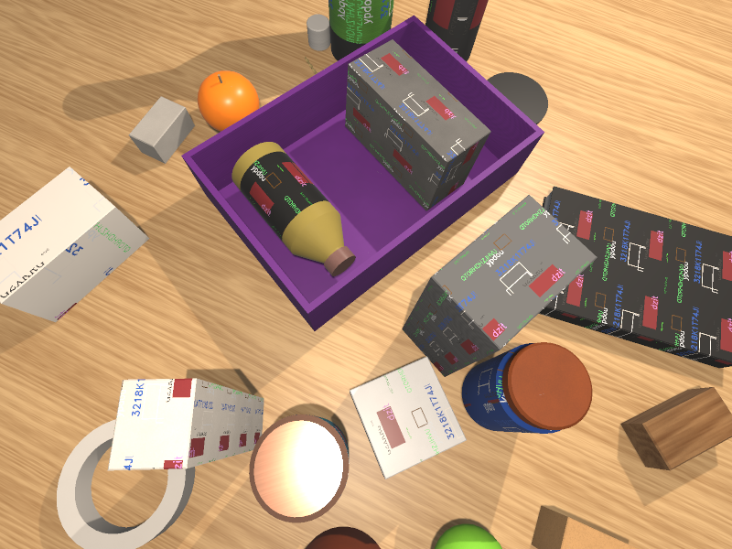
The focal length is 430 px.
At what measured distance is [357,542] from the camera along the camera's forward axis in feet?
1.09

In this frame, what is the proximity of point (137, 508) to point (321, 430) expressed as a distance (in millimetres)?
217

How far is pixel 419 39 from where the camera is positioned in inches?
19.21

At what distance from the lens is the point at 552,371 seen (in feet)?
0.99

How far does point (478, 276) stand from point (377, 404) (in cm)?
16.8

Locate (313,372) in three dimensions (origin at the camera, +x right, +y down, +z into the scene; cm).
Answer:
(-5.2, 9.7, 41.9)

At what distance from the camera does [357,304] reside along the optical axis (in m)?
0.44

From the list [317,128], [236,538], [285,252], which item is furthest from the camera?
[317,128]

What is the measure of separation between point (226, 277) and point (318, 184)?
14.6cm

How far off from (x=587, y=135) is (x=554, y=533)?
0.44 m

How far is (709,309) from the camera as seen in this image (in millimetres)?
431

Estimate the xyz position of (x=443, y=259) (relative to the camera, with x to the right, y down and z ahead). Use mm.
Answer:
(84, -16, 464)

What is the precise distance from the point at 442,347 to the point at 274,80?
1.296 feet

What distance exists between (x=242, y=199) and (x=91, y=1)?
1.215ft

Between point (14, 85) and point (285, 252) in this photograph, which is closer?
point (285, 252)

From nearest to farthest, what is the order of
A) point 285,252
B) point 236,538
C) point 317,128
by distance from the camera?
point 236,538 → point 285,252 → point 317,128

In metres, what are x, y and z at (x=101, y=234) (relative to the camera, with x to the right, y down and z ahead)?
(-0.248, -0.037, 0.399)

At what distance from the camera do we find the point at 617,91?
21.68 inches

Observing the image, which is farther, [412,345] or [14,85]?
[14,85]

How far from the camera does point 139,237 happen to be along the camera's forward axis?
0.44m

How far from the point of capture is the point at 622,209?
1.525ft

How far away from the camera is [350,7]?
18.37 inches

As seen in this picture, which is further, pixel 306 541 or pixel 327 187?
pixel 327 187
